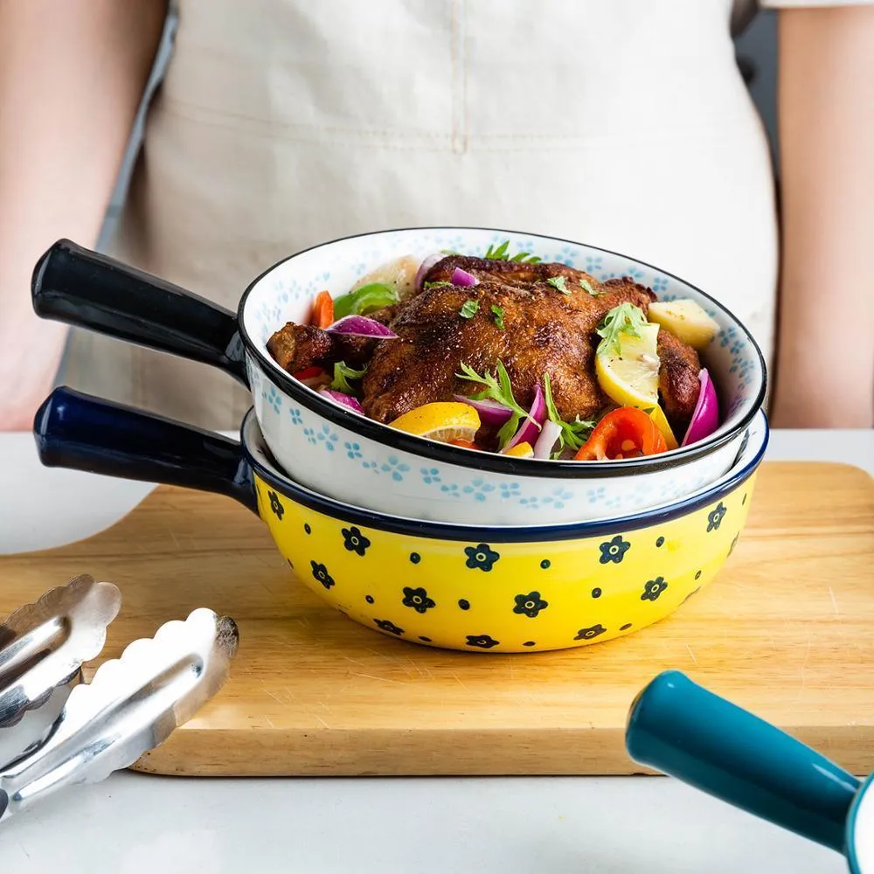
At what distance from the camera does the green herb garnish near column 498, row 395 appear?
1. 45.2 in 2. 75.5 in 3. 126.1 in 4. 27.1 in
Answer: 4
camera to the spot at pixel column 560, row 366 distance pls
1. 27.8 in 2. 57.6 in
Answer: 1
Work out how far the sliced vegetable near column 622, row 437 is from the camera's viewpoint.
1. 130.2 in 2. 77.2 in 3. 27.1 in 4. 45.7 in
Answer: 3
